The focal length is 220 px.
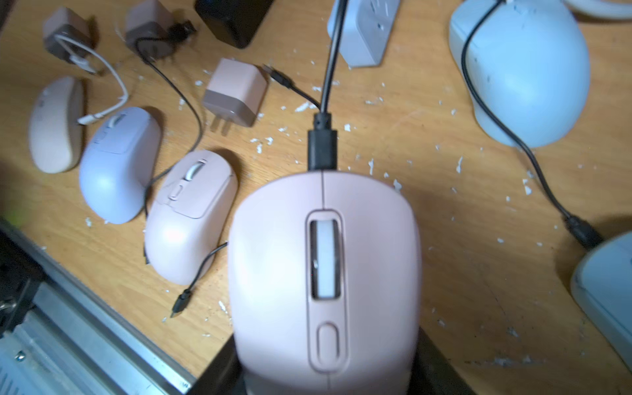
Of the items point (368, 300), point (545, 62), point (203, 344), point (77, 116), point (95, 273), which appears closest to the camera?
point (368, 300)

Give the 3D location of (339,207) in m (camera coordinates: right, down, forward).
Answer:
(0.006, 0.003, 0.064)

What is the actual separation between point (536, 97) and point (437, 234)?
97 mm

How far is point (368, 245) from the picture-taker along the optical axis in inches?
2.46

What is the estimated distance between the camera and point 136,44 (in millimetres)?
230

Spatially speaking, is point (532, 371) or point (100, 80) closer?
point (532, 371)

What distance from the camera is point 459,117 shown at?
165 millimetres

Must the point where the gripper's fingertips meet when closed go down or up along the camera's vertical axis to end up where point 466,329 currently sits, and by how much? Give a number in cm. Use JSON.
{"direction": "down", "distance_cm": 3.0}

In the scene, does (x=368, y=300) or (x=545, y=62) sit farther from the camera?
(x=545, y=62)

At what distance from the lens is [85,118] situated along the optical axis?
249mm

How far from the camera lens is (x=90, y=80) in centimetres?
27.3

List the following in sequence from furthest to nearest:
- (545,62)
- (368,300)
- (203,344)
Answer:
(203,344) → (545,62) → (368,300)

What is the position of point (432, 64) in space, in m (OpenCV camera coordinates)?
(0.089, -0.098, 0.176)

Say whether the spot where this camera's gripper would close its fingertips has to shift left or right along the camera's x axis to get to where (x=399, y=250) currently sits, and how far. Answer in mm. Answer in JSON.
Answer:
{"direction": "right", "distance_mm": 18}

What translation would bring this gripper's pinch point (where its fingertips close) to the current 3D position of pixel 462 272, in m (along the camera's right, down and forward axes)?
(0.090, -0.003, 0.054)

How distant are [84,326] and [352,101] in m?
0.321

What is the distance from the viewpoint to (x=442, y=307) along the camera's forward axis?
0.147 meters

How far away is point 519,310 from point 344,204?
0.500 feet

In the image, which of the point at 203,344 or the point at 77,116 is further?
the point at 77,116

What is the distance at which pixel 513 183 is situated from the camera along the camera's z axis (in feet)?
0.491

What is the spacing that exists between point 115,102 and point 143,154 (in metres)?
0.103

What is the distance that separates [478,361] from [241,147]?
23.1 cm

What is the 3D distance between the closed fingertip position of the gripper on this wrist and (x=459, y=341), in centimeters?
10.4

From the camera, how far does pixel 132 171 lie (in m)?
0.206

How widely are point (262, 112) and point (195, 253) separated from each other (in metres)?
0.128

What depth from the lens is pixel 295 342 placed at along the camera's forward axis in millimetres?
60

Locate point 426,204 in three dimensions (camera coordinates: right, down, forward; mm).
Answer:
(77, 6, 160)
